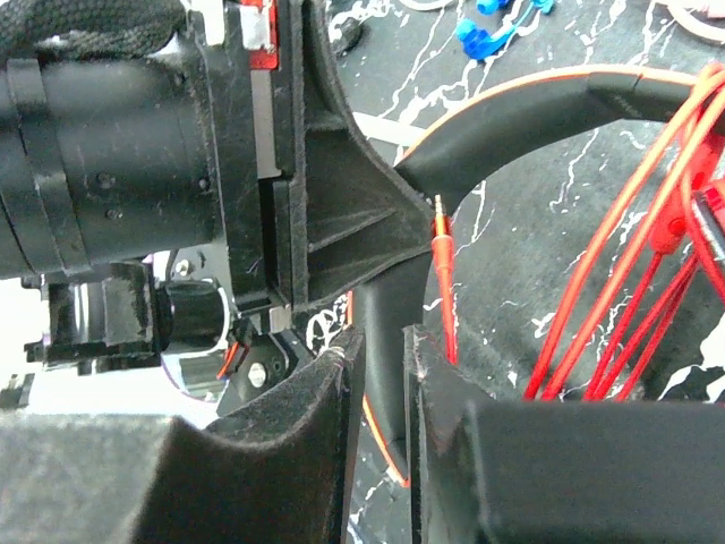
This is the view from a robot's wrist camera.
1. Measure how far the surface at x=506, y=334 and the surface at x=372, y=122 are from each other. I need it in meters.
0.170
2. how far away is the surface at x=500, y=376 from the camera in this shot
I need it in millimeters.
271
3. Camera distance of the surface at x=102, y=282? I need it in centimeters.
35.0
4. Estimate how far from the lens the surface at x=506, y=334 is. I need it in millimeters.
269
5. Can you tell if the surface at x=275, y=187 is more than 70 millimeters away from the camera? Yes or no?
yes
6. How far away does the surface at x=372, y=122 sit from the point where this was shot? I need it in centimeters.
33.8
